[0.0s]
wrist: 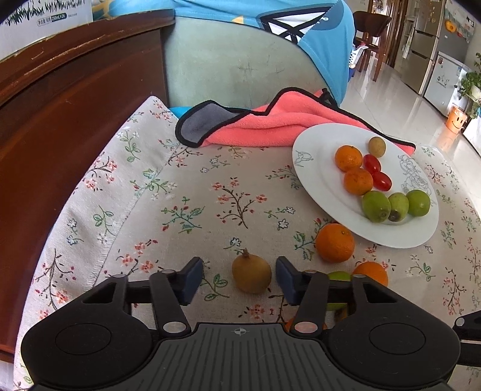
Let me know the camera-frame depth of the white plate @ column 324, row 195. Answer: The depth at the white plate @ column 324, row 195 is 20.7 cm.
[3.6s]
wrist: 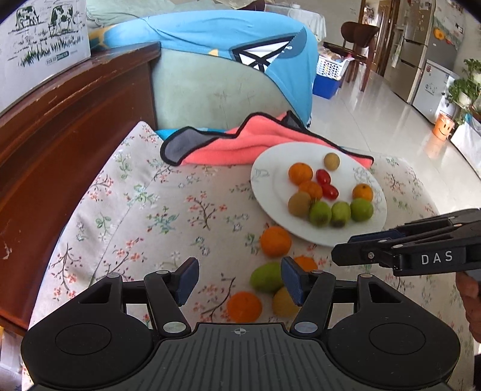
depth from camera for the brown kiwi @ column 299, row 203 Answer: The distance between the camera and the brown kiwi @ column 299, row 203 comes out to 25.8 cm.
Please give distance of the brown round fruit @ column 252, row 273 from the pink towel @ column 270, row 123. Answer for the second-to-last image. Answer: The distance from the brown round fruit @ column 252, row 273 to the pink towel @ column 270, row 123 is 19.1 cm.
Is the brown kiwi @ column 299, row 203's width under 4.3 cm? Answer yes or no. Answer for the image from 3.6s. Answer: yes
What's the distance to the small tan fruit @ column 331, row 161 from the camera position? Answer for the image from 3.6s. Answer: From where the picture was taken, the small tan fruit @ column 331, row 161 is about 32.5 cm away.
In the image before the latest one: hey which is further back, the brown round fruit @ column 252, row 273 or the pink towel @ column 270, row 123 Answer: Between the brown round fruit @ column 252, row 273 and the pink towel @ column 270, row 123, the more distant from the lens is the pink towel.
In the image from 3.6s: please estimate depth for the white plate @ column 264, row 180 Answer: From the lens, the white plate @ column 264, row 180 is about 30.1 cm away.
